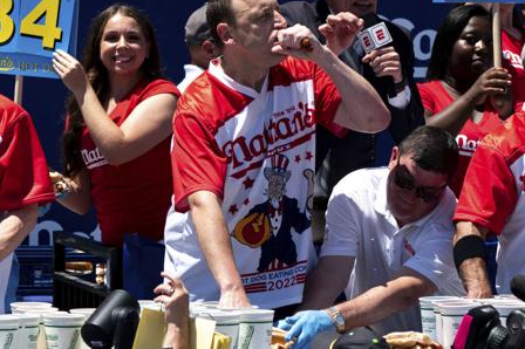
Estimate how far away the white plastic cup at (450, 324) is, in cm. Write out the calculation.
Endpoints: (480, 299), (445, 348)
Real span ≈ 13.8 cm
Span in the image = √((480 - 445)² + (348 - 299)²) = 60 px
Focal length ≈ 3000 px
Distance from the camera = focal length · real span / span in the image = 3000 · 13.8 / 60 = 690.0 cm
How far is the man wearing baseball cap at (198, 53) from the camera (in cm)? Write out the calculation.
Endpoints: (207, 3), (181, 92)
Real span ≈ 32.2 cm
Span in the image = √((207 - 181)² + (92 - 3)²) = 93 px
Distance from the camera = focal length · real span / span in the image = 3000 · 32.2 / 93 = 1038.7 cm
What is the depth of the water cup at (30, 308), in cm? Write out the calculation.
Endpoints: (10, 309), (56, 309)
Real span ≈ 10.4 cm
Span in the image = 56 - 10 = 46 px
Distance from the camera = focal length · real span / span in the image = 3000 · 10.4 / 46 = 678.3 cm
